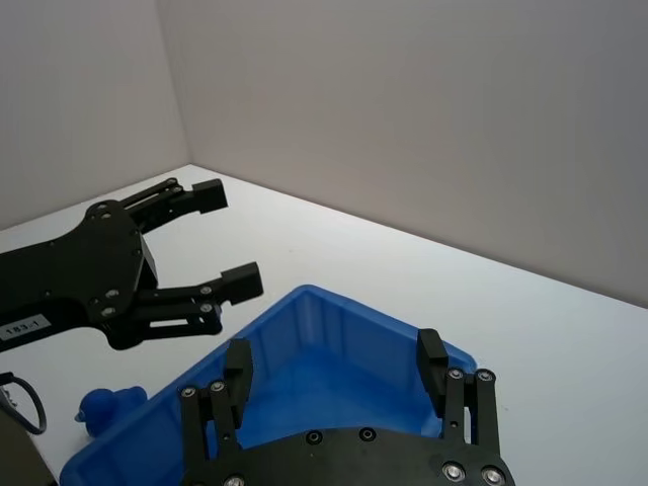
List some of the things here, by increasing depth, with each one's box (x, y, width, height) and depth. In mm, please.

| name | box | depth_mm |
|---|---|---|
| blue rubber duck | [75, 387, 73, 50] | 323 |
| blue plastic bin | [60, 286, 381, 200] | 397 |

